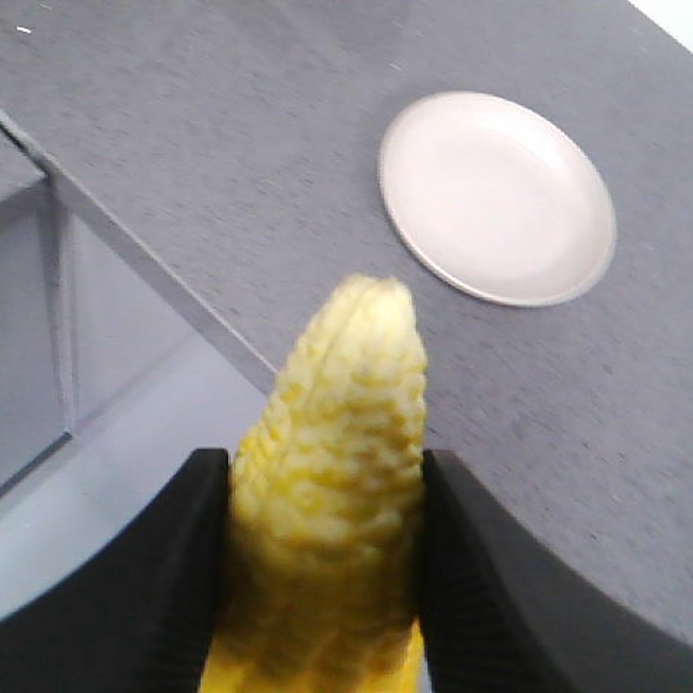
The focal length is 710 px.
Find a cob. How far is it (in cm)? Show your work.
Pixel: (318, 609)
Edge pixels: (231, 483), (420, 486)
Apparent size = √((420 − 231)² + (486 − 483)²) = 189 px
Physical size ≈ 2.9 cm
Depth = focal length × physical size / apparent size = 710 × 2.9 / 189 = 10.9 cm
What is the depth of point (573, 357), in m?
0.538
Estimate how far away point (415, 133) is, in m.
0.568
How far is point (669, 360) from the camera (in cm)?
56.0
